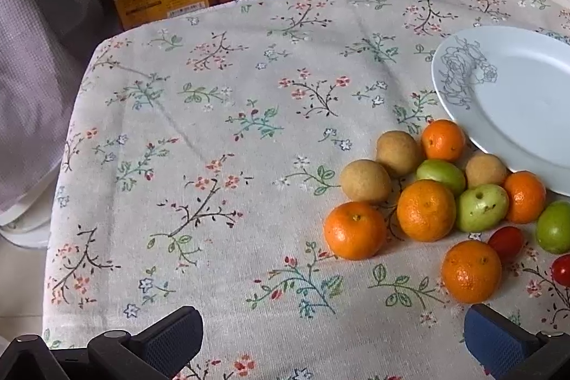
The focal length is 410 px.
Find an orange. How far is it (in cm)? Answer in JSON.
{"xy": [426, 205], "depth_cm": 21.6}
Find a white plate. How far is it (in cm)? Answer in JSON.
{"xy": [531, 100], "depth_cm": 30.2}
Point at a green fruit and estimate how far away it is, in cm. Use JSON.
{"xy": [558, 227], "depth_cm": 21.4}
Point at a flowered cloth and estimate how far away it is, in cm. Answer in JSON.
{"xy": [215, 131], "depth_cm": 28.1}
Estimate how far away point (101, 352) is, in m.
0.082
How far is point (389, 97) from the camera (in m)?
0.297
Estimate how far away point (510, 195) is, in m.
0.223
